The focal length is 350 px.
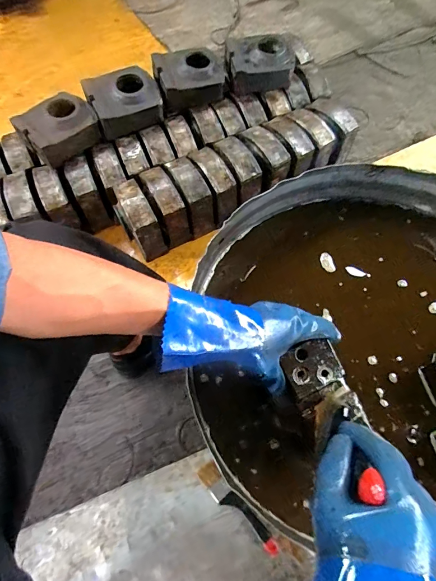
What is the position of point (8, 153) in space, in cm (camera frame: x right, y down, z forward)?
(-60.0, -39.2, 99.7)

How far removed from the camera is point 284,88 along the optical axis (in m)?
1.039

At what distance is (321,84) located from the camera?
107.3cm

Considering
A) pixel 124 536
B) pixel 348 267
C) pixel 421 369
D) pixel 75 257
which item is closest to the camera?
pixel 75 257

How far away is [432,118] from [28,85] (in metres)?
1.548

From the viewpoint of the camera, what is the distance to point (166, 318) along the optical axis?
365 millimetres

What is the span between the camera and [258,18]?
61.94 inches

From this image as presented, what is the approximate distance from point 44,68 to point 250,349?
5.056 feet

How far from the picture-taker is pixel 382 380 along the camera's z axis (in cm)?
53.1

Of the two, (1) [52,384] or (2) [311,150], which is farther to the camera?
(2) [311,150]

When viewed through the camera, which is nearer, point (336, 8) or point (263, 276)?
point (263, 276)

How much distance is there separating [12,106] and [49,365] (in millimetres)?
1405

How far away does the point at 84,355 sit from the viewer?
0.458 m

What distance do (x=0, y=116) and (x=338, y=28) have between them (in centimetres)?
147.8

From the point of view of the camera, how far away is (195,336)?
1.215 feet

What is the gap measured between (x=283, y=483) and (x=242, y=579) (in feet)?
1.157

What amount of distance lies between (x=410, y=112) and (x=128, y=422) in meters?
1.398

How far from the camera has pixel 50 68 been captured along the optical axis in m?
1.391

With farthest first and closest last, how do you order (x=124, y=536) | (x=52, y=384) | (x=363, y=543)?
(x=124, y=536), (x=52, y=384), (x=363, y=543)

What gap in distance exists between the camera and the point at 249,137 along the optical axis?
3.222 ft

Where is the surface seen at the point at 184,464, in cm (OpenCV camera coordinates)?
(-7.3, 38.3, 76.7)

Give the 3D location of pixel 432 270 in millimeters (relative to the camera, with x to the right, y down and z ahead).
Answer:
(376, -36, 611)

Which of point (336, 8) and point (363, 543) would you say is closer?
point (363, 543)
